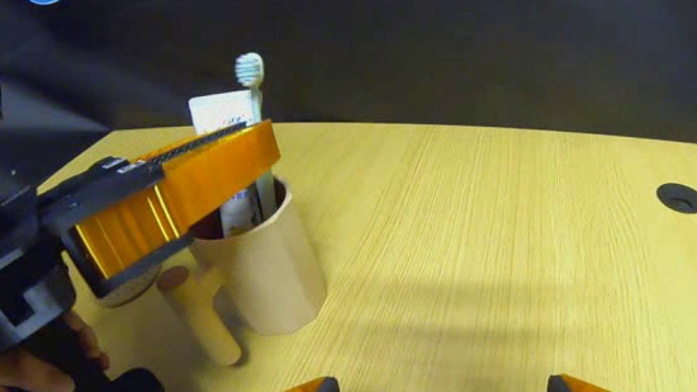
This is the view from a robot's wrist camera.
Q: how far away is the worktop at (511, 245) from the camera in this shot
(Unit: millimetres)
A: Around 307 mm.
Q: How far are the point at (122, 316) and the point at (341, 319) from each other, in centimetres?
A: Best guess: 21.1 cm.
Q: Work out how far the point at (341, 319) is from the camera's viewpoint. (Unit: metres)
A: It's about 0.278 m away.
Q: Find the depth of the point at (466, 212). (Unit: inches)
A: Maybe 14.0 in.
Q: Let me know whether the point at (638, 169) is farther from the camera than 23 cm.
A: Yep
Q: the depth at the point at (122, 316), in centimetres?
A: Roughly 31.8 cm.
